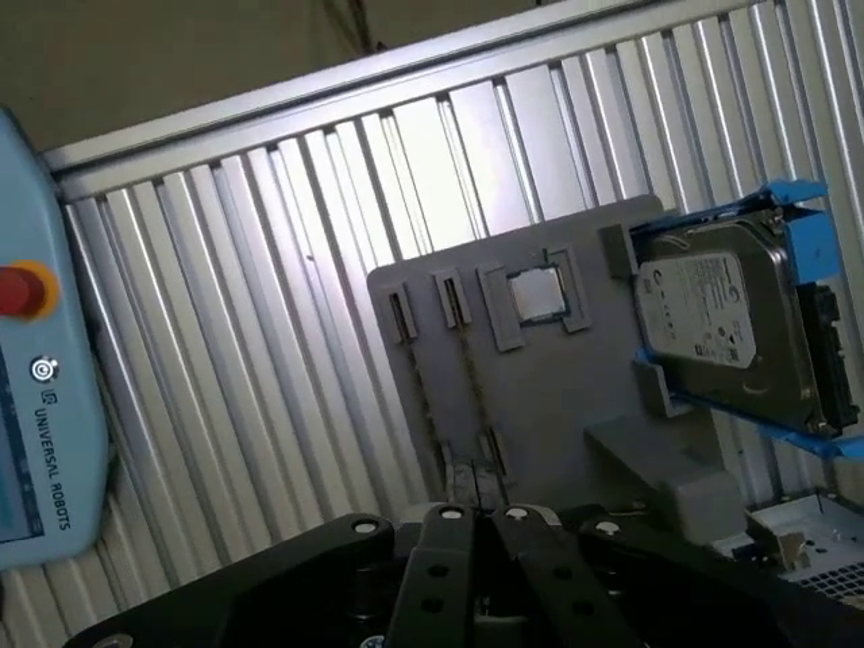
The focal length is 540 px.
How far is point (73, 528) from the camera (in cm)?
34.1
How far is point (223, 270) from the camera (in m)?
0.361
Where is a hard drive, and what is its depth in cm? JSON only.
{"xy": [739, 316], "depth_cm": 25.3}
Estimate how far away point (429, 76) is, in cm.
35.4
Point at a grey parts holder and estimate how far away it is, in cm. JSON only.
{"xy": [510, 330], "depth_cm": 35.5}
